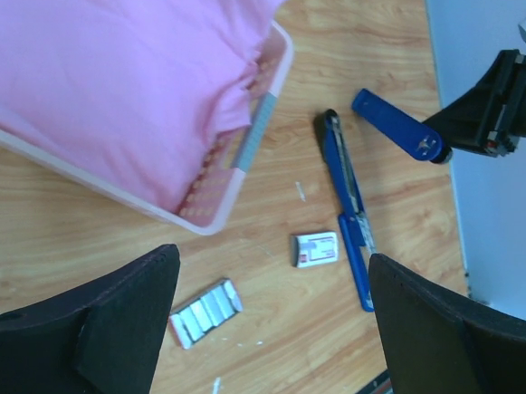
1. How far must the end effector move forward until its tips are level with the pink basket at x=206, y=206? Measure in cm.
11.5cm
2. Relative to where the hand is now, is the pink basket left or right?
left
